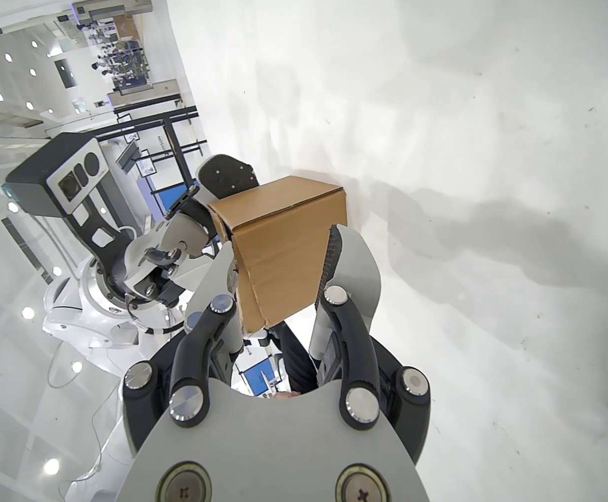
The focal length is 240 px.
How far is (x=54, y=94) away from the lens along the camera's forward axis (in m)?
3.352

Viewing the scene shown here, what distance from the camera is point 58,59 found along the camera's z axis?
3.169m

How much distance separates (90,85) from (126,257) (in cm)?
568.5

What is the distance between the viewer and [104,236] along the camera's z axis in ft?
0.683

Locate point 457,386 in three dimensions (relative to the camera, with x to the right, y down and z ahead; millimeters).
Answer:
(88, 78, 140)

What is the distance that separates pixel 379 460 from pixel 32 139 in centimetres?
619.3

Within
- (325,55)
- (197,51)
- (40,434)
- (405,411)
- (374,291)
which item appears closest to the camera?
(405,411)

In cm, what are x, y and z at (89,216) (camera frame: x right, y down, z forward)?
(-19.4, -3.0, 19.4)

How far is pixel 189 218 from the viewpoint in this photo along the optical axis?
201 mm

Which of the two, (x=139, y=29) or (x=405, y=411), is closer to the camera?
(x=405, y=411)

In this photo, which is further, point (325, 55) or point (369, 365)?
point (325, 55)

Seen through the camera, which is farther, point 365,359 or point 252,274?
point 252,274

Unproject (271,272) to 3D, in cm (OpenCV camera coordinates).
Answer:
(-2.2, 1.3, 14.8)

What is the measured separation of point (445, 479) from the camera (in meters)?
0.196

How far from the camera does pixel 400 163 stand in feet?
0.361

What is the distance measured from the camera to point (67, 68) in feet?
10.735

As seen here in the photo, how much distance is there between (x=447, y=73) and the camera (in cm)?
7.6

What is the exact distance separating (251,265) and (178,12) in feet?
1.343

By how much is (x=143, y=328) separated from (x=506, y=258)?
0.961 ft

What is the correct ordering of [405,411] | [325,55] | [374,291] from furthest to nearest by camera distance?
[325,55] → [374,291] → [405,411]

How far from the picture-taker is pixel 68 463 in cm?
291.3

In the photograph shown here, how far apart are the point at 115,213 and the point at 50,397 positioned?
428.4cm

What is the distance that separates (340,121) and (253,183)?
0.344ft
